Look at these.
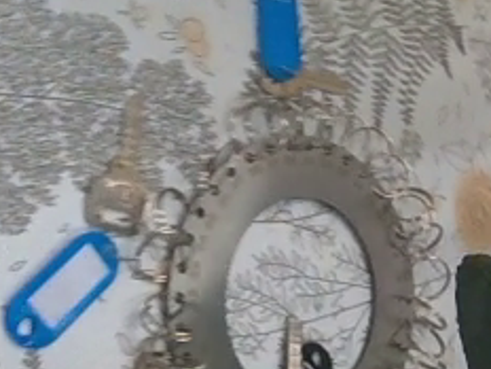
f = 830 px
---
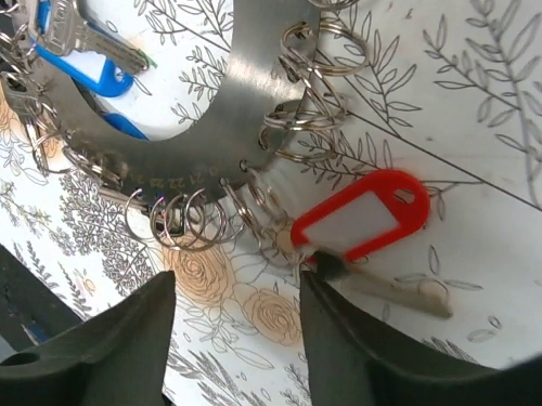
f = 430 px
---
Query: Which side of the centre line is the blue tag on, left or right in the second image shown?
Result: left
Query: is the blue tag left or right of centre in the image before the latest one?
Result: left
